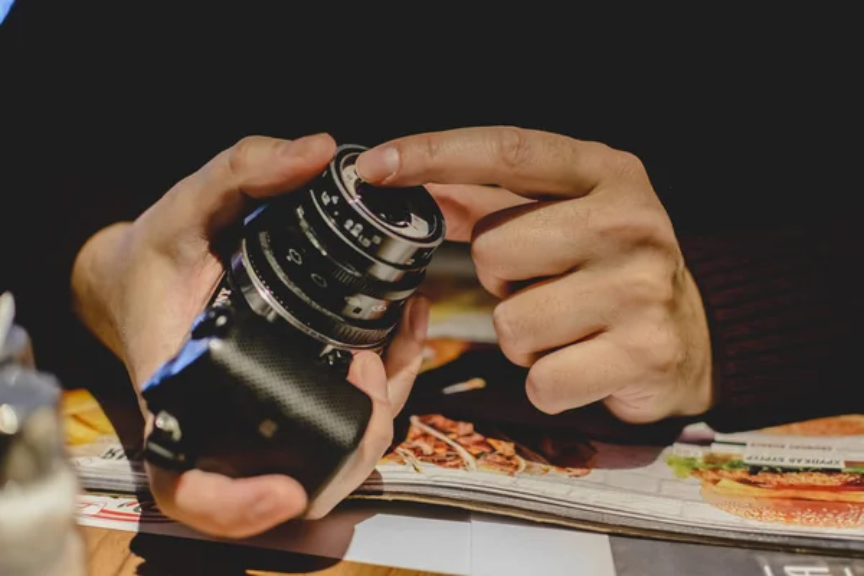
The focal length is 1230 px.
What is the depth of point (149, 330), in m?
0.454
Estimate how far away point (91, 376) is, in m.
0.541
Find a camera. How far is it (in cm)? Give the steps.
Pixel: (293, 329)
Opposite edges: (203, 467), (388, 187)
Size in the image = √((388 - 203)² + (467 - 187)²) = 336 px
Real size ≈ 11.0 cm
Depth = focal length · real size / size in the image = 1230 · 11.0 / 336 = 40.3 cm
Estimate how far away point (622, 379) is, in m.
0.483
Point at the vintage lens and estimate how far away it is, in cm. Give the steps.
Pixel: (339, 255)
Opposite edges: (242, 291), (441, 215)
Size in the image = √((441 - 242)² + (291 - 215)²) = 213 px
Real size ≈ 7.2 cm
Depth = focal length · real size / size in the image = 1230 · 7.2 / 213 = 41.6 cm
